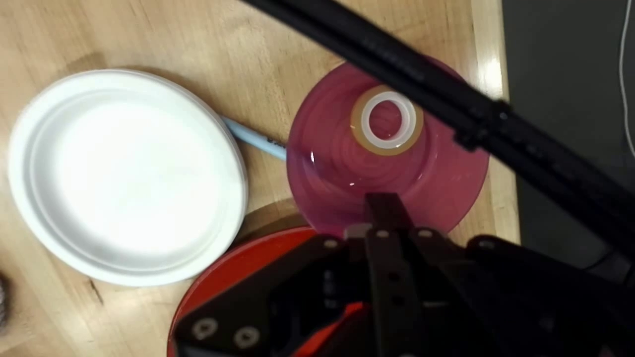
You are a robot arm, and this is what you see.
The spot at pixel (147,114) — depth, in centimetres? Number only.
24.1

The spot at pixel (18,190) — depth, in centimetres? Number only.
24.7

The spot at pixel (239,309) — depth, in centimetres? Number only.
8.9

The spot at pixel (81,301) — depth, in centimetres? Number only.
30.4

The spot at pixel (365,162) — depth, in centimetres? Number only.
25.6

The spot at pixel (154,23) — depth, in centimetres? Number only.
23.6

